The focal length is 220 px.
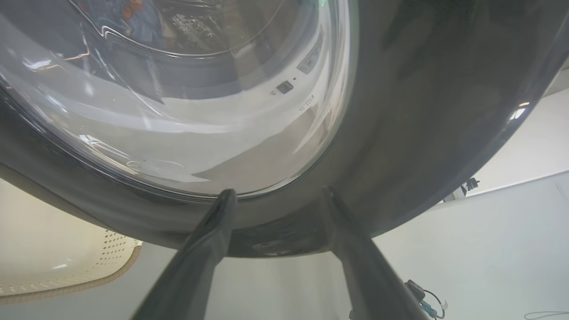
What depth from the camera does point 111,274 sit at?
1.302 feet

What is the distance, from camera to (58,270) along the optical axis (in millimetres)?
363

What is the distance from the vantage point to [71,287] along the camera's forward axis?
36.0cm

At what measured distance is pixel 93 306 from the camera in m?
0.381
